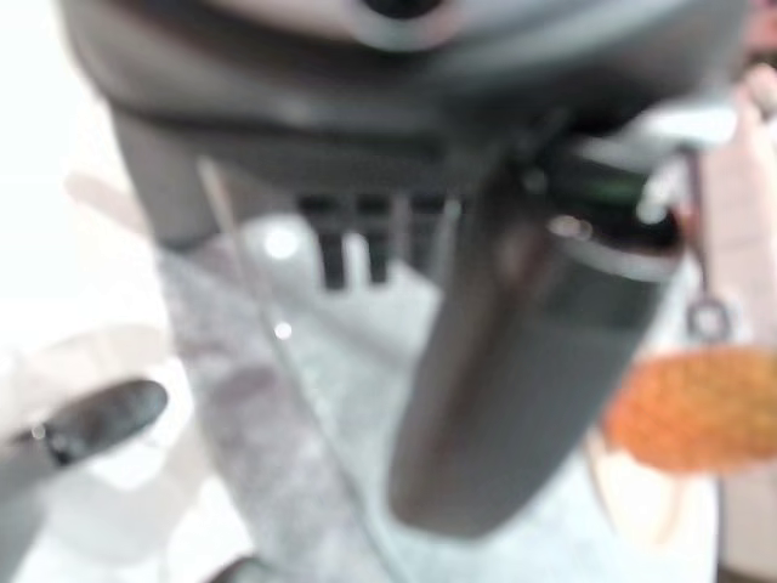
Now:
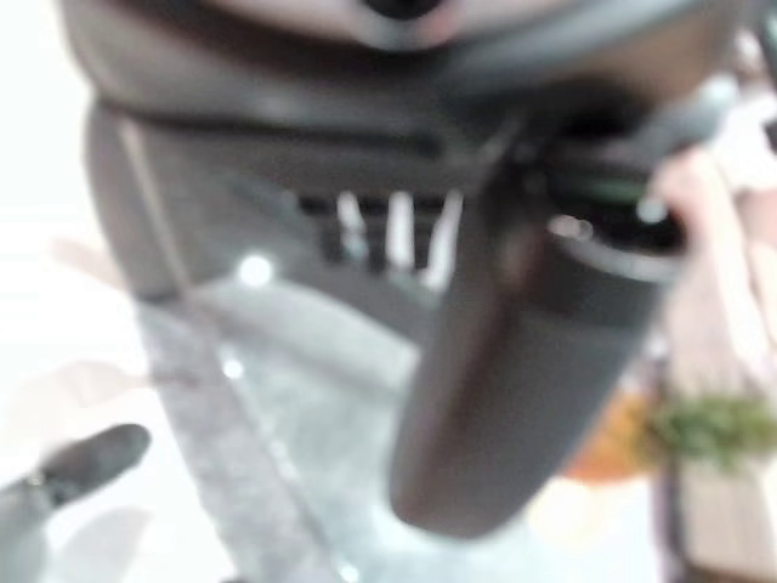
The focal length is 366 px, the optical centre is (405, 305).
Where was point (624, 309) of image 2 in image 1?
on the gripper
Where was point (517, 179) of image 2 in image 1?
on the gripper
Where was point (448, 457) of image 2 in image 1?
on the gripper
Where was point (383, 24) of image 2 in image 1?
on the gripper
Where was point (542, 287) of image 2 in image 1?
on the gripper
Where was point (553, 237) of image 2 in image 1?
on the gripper
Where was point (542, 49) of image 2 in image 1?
on the gripper
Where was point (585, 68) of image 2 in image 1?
on the gripper
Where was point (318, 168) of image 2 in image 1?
on the gripper
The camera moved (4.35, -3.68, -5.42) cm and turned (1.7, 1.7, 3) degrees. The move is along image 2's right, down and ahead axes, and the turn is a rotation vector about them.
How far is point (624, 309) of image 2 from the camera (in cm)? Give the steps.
In image 1: it moves with the camera, so can't triangulate
Depth ≈ 5.2 cm
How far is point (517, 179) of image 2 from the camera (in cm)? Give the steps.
In image 1: it moves with the camera, so can't triangulate
Depth ≈ 6.0 cm
